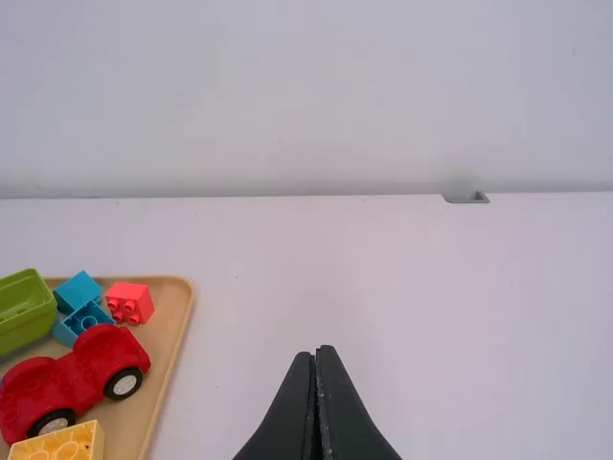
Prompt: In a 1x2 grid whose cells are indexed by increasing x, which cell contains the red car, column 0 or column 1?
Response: column 0

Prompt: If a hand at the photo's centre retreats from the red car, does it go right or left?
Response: right

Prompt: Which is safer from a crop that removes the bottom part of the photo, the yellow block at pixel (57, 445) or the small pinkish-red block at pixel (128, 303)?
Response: the small pinkish-red block

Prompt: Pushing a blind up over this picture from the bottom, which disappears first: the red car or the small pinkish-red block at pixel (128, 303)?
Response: the red car

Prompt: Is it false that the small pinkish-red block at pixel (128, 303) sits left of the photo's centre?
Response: no

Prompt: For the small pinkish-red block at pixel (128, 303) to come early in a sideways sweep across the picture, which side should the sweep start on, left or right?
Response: left

